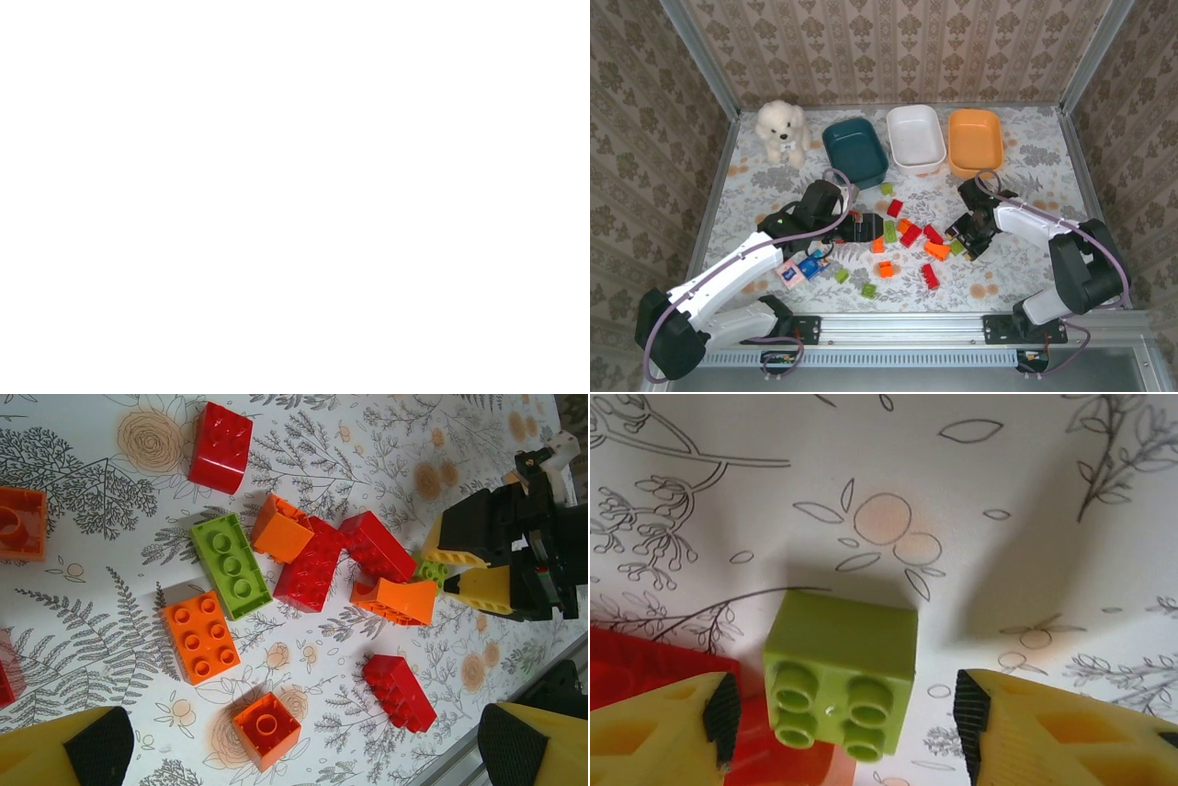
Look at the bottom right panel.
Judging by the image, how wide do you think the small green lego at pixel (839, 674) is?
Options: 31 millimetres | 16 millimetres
31 millimetres
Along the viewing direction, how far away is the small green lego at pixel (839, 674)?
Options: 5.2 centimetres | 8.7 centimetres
8.7 centimetres
